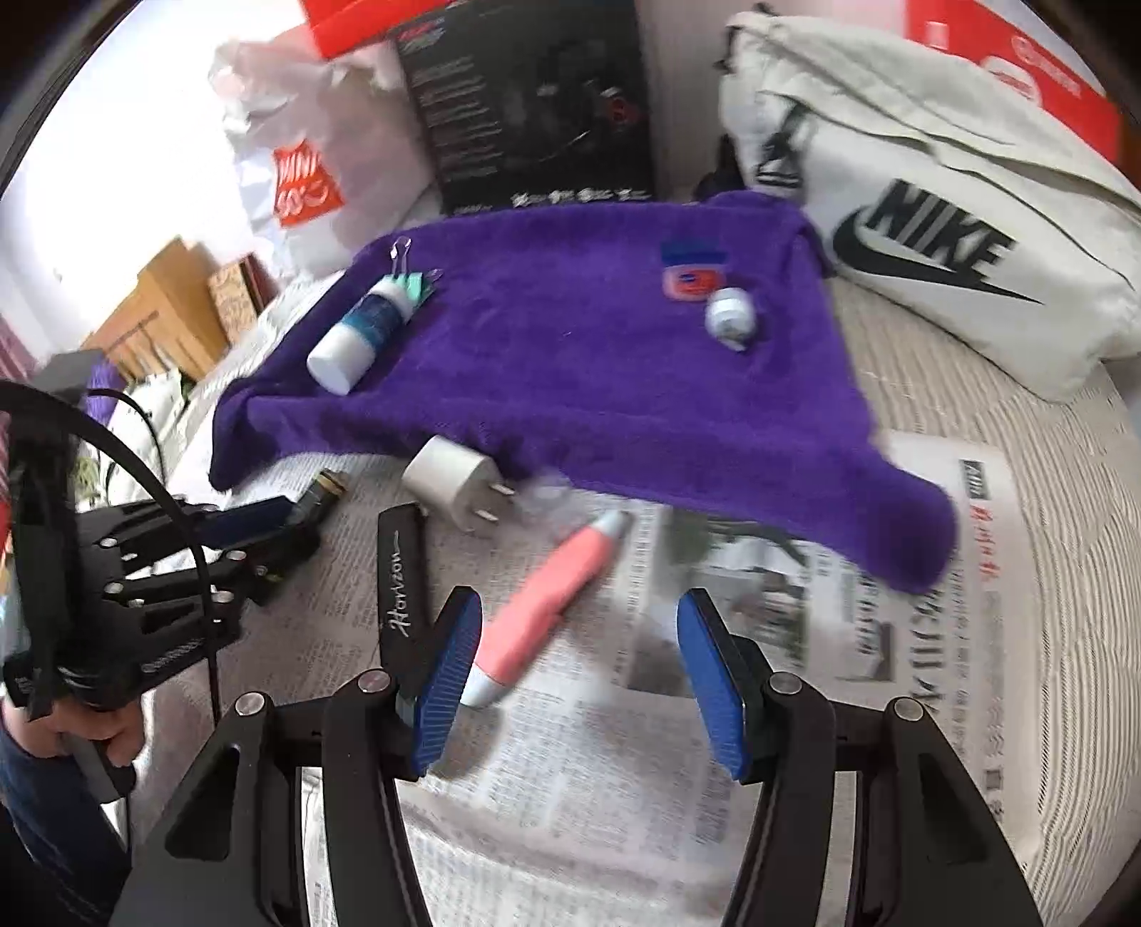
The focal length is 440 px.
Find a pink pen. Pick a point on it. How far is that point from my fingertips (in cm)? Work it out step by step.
Where the fingertips would meet: pixel (583, 605), depth ≈ 12.9 cm
Pink pen: pixel (525, 622), depth ≈ 14.2 cm
Forward = object depth − fingertip depth = 14.2 − 12.9 = 1.3 cm
Right of the fingertips ≈ -2.0 cm
Down from the fingertips ≈ 1.0 cm
Total distance = √(forward² + right² + down²) = √(1.3² + (-2.0)² + 1.0²) = 2.6 cm
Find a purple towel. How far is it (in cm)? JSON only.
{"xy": [553, 352], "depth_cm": 22.6}
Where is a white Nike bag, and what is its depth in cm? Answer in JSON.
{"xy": [885, 188], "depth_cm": 16.2}
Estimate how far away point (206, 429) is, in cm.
27.0
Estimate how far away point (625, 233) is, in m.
0.268
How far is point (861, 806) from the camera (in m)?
0.051
